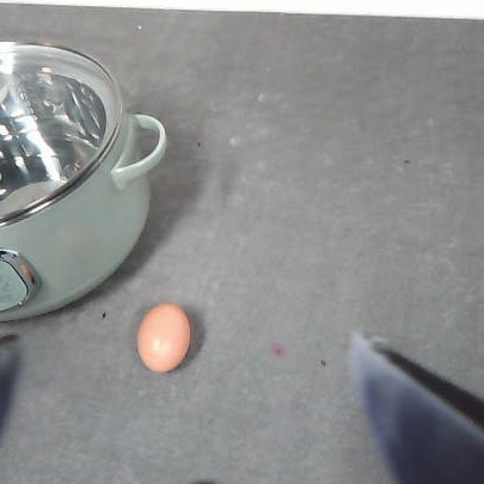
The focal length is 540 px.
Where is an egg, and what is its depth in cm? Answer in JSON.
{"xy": [166, 329], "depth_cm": 43.1}
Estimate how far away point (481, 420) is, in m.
0.091
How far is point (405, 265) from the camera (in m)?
0.483
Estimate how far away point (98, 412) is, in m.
0.431
